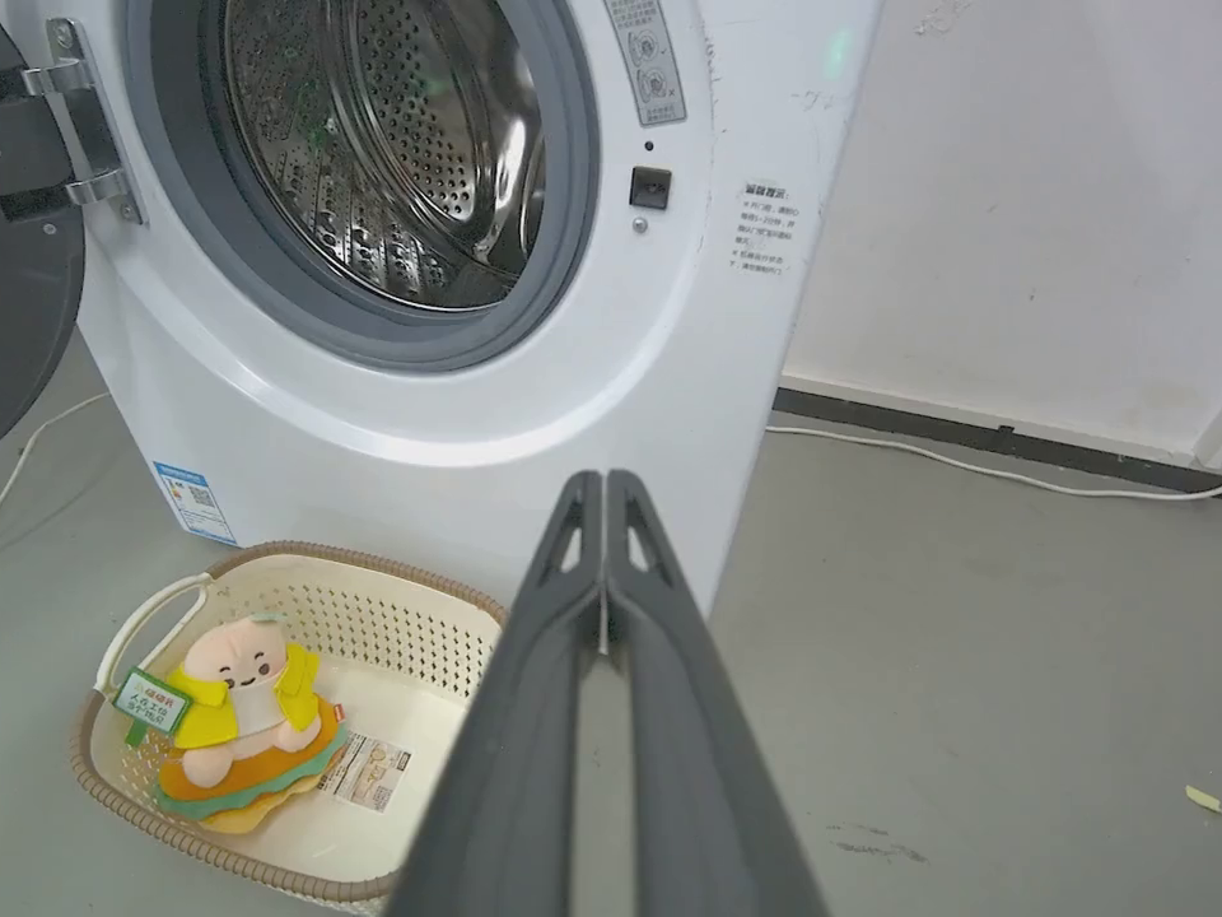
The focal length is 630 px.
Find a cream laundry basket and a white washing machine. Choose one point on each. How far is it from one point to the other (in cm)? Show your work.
Cream laundry basket: pixel (396, 625), depth ≈ 58.5 cm
White washing machine: pixel (453, 208), depth ≈ 79.0 cm
Offset across the image ≈ 47.1 cm
Depth offset = 79.0 - 58.5 = 20.5 cm
Straight-line distance = √(offset across the image² + depth offset²) = √(47.1² + 20.5²) = 51.4 cm
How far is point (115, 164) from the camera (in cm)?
45.2
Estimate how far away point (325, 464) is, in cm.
56.4
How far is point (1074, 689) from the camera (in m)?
0.641
